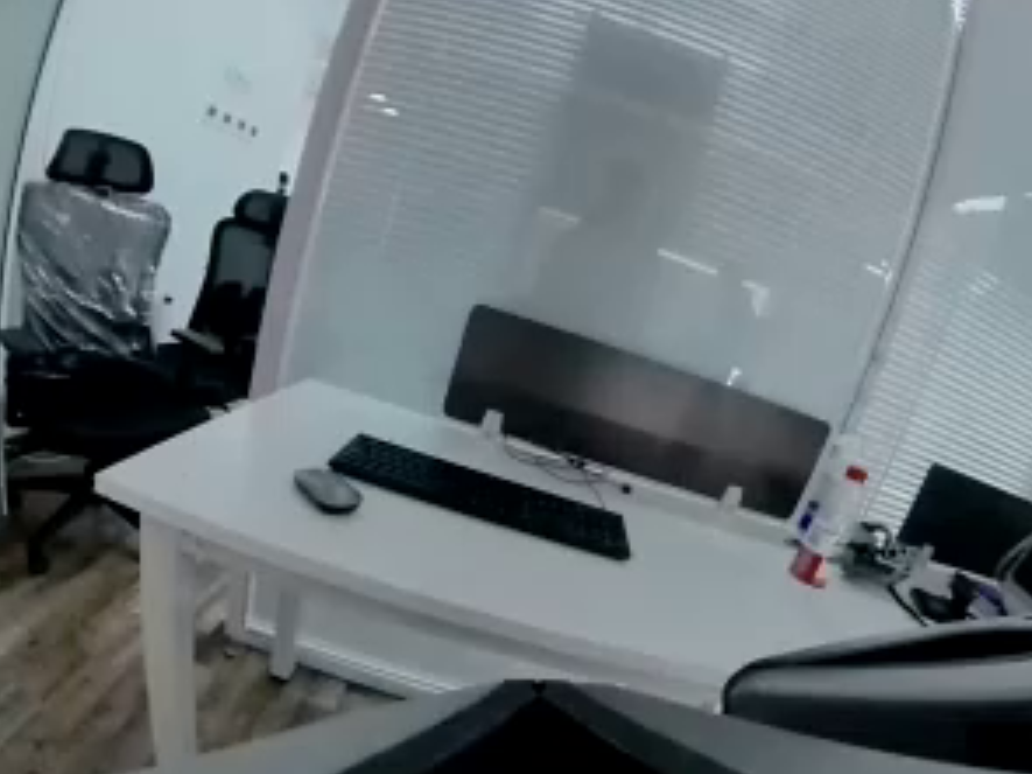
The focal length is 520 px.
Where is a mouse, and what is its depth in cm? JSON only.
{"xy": [316, 485], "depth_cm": 61.7}
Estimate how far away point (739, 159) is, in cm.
96.0
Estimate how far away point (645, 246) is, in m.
1.007
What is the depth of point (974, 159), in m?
0.917
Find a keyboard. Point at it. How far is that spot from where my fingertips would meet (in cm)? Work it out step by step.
Where the fingertips would meet: pixel (565, 671), depth ≈ 11.0 cm
Keyboard: pixel (404, 471), depth ≈ 73.4 cm
Forward = object depth - fingertip depth = 73.4 - 11.0 = 62.4 cm
Right of the fingertips ≈ -18.6 cm
Down from the fingertips ≈ 0.6 cm
Distance = √(forward² + right² + down²) = √(62.4² + (-18.6)² + 0.6²) = 65.1 cm
